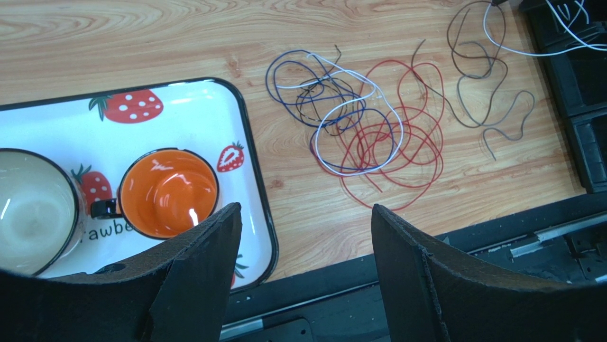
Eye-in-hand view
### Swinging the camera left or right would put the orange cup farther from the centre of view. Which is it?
right

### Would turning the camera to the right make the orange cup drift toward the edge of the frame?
yes

